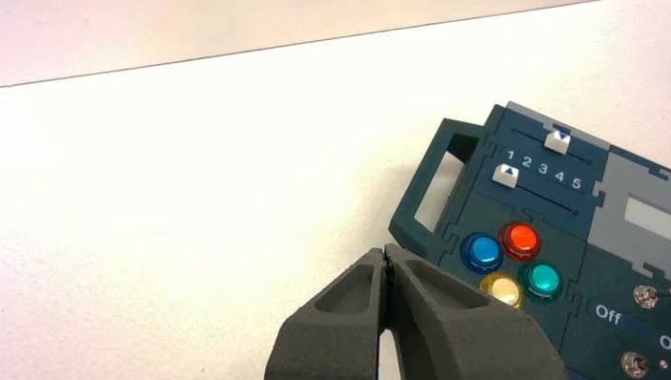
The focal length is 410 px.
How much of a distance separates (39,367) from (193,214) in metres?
0.172

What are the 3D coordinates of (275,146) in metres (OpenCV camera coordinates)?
(-0.064, -0.047, 0.453)

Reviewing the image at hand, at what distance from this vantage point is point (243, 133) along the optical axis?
460 mm

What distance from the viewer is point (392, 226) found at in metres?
0.327

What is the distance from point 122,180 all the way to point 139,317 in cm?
14.3

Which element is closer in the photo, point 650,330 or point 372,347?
point 372,347

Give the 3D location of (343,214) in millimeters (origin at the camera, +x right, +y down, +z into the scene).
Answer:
(9, 24, 416)

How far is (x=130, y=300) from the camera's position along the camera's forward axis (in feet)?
1.222

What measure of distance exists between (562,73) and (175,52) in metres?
0.481

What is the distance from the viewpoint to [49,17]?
16.83 inches

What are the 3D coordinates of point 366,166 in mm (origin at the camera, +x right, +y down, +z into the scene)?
(34, -25, 443)

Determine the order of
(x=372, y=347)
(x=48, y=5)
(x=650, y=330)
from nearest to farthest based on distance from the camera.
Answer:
1. (x=372, y=347)
2. (x=650, y=330)
3. (x=48, y=5)

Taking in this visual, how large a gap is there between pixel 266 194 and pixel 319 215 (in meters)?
0.059

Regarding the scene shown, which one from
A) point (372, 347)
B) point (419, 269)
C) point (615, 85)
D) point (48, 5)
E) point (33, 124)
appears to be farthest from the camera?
point (615, 85)

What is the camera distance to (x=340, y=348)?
7.4 cm

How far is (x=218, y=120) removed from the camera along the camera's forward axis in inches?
18.41

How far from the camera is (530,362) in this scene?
6.8cm

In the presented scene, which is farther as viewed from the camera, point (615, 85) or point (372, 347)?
point (615, 85)

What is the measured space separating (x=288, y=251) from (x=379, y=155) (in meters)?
0.145

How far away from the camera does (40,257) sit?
1.279 ft

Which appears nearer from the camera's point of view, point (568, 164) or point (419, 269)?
point (419, 269)

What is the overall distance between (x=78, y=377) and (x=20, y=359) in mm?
52

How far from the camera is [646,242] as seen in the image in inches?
12.48
